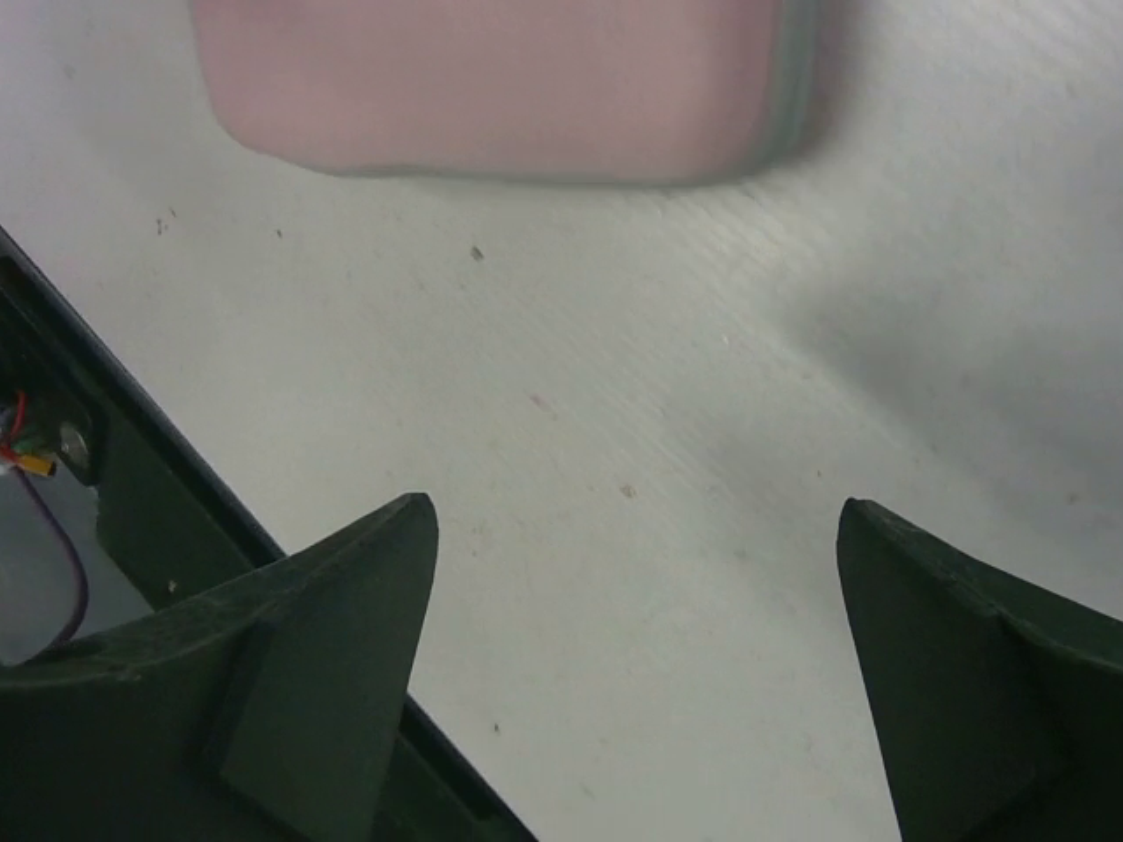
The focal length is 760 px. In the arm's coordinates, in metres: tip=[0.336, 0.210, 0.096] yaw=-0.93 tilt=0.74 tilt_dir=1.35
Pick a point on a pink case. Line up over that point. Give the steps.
Pink case: at (534, 88)
Where the gripper would land: (784, 405)
Error right in the picture ≈ -0.042 m
Error up in the picture ≈ 0.080 m
Picture right, in the arm's axes = (cos(yaw), sin(yaw)) = (cos(-0.93), sin(-0.93)) = (0.598, -0.802)
Picture up, in the arm's axes = (-sin(yaw), cos(yaw)) = (0.802, 0.598)
Move = error right × picture right + error up × picture up = -0.042 × (0.598, -0.802) + 0.080 × (0.802, 0.598) = (0.039, 0.082) m
Target = tip + move = (0.336, 0.210) + (0.039, 0.082) = (0.375, 0.292) m
Distance to move = √(0.039² + 0.082²) = 0.091 m
Lined up before the move (within 0.02 m)? 0.091 ≥ 0.02, so no
